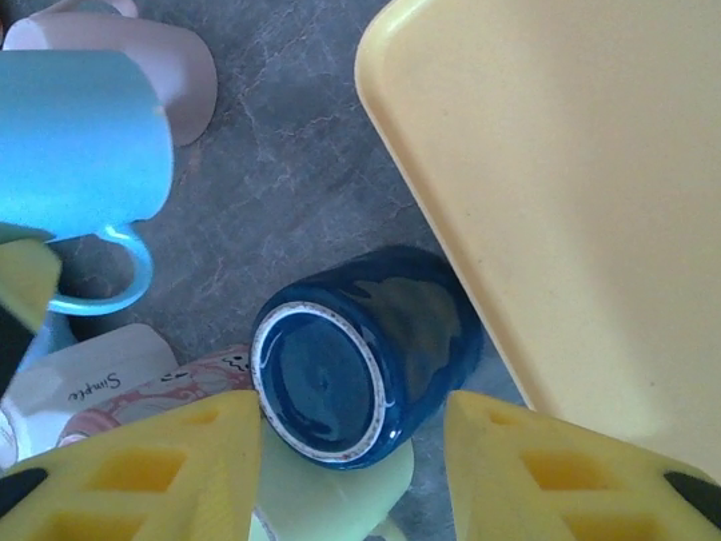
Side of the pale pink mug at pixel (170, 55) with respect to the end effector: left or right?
From what I can see, left.

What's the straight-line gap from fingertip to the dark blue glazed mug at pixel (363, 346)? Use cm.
11.1 centimeters in a straight line.

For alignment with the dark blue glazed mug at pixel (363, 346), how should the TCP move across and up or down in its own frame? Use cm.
It's 0.4 centimeters right and 6.1 centimeters down in the gripper's frame.

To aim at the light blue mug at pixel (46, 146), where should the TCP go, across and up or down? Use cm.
Adjust 11.5 centimeters left and 1.2 centimeters up.

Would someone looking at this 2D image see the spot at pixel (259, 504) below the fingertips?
Yes.

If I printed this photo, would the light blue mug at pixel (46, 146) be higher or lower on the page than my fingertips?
The light blue mug at pixel (46, 146) is higher in the photo.

